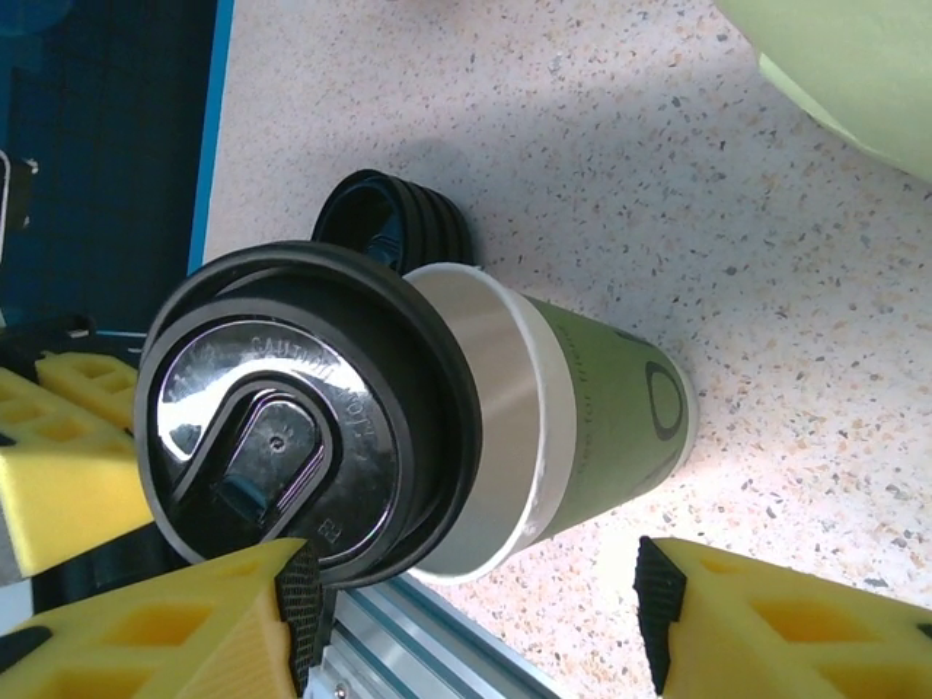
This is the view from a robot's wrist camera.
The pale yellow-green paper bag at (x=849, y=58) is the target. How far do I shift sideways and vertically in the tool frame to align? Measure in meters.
0.070 m right; 0.075 m up
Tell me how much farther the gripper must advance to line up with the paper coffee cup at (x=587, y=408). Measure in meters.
0.055 m
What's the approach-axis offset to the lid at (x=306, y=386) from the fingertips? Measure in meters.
0.035 m
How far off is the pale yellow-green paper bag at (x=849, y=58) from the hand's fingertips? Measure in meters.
0.115 m
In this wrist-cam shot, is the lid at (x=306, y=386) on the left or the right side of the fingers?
left
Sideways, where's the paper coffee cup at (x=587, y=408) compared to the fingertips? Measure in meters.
0.029 m right
